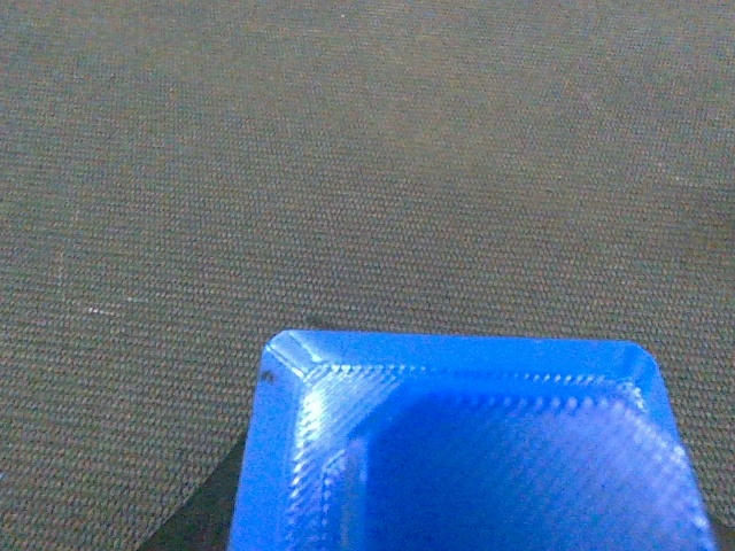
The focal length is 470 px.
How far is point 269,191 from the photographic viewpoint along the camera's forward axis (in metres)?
0.14

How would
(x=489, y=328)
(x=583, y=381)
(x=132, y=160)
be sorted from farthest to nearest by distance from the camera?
(x=132, y=160)
(x=489, y=328)
(x=583, y=381)

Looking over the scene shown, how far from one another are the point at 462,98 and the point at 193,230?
0.331 ft

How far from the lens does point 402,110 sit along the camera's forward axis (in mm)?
160

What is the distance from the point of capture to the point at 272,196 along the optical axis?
14.2cm

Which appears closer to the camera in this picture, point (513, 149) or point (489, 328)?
point (489, 328)

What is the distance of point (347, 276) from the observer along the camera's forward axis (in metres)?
0.13

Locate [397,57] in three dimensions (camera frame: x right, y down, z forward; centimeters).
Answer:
(0.7, -8.6, 17.3)

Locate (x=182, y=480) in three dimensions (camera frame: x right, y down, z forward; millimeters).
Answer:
(-44, 44, 104)

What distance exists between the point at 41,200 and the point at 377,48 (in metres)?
0.12

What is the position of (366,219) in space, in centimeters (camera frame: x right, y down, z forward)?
(-0.4, -2.0, 13.8)

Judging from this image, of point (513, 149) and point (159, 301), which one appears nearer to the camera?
point (159, 301)

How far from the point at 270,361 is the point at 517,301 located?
0.08 metres

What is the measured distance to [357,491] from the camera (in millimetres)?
53

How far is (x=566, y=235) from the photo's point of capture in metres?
0.14

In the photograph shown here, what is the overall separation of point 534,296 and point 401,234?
41 millimetres

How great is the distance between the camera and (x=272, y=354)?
72 mm

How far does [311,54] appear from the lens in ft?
0.57

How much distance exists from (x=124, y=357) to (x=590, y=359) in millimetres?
108

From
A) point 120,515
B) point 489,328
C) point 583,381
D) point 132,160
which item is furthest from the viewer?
point 132,160

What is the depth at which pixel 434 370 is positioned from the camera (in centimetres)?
6.6

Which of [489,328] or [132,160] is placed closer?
[489,328]

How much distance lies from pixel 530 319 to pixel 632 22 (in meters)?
0.15
